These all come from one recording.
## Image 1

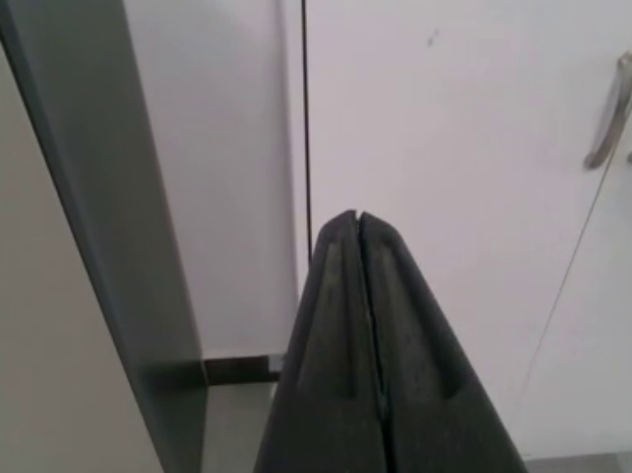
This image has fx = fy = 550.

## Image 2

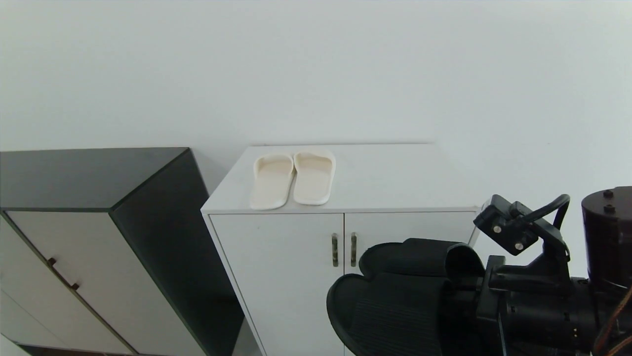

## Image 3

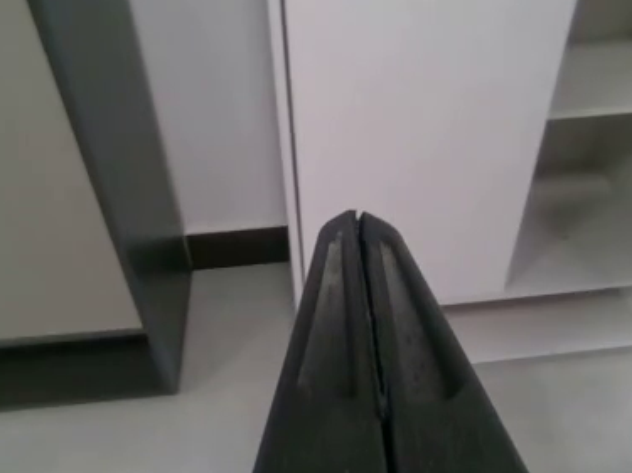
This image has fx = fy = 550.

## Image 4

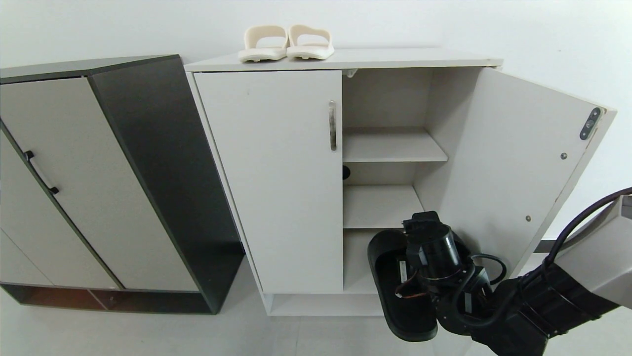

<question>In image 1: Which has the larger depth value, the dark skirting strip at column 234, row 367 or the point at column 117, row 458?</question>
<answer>the dark skirting strip at column 234, row 367</answer>
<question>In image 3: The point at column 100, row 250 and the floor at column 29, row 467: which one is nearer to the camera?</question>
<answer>the point at column 100, row 250</answer>
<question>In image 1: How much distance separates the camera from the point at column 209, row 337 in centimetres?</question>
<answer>about 78.6 cm</answer>
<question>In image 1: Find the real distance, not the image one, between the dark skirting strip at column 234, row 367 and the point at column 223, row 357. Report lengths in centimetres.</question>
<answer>about 2.8 cm</answer>
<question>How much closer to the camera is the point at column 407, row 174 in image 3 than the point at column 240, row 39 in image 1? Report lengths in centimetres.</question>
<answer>8.5 cm</answer>
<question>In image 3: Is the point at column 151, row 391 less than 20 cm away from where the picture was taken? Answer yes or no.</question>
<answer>no</answer>
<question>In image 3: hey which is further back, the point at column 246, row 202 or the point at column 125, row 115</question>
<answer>the point at column 246, row 202</answer>
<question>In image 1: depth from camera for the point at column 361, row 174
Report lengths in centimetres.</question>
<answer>about 37.5 cm</answer>
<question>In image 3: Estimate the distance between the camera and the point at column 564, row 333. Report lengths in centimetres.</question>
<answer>about 64.2 cm</answer>
